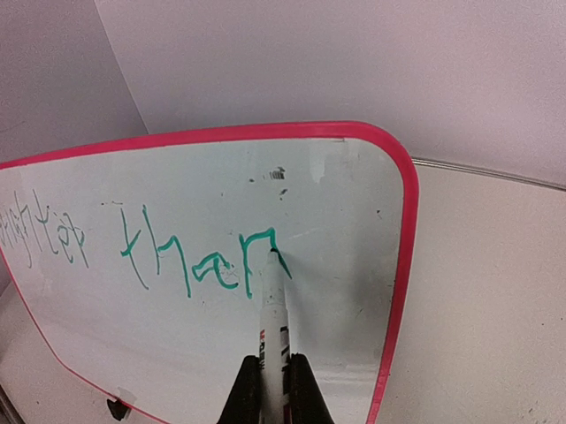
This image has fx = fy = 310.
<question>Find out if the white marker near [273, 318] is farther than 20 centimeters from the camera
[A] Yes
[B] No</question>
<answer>[B]</answer>
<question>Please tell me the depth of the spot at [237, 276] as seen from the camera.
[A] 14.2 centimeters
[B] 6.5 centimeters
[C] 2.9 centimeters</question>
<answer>[A]</answer>
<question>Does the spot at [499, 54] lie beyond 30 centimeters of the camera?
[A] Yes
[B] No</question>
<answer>[A]</answer>
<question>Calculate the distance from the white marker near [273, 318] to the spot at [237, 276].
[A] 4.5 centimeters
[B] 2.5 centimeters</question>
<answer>[A]</answer>
